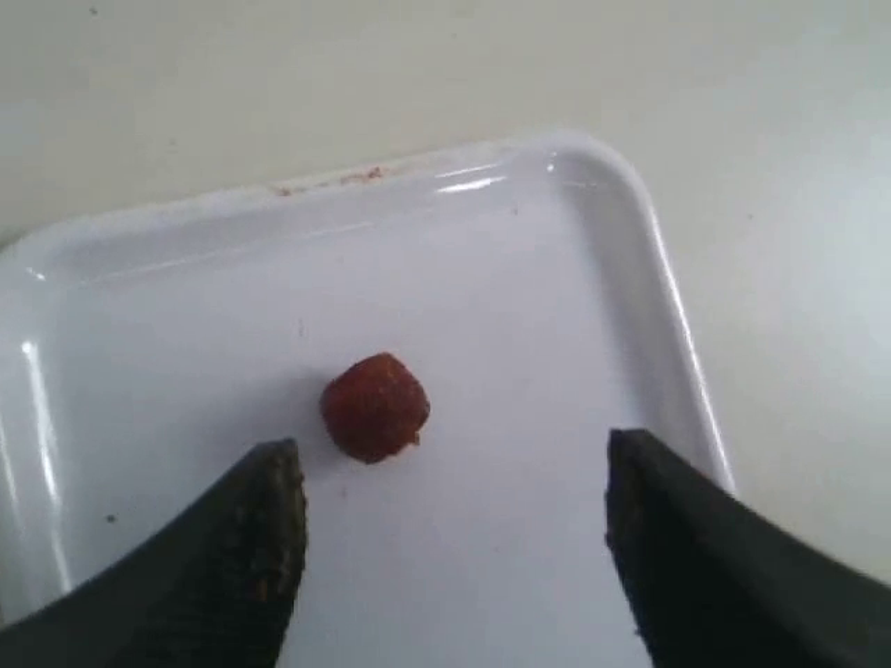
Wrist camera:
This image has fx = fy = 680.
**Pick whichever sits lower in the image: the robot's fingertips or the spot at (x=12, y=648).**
the spot at (x=12, y=648)

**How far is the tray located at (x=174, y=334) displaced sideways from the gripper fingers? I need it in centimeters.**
7.3 left

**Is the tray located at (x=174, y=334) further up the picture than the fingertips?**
yes

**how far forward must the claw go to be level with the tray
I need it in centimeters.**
6.7

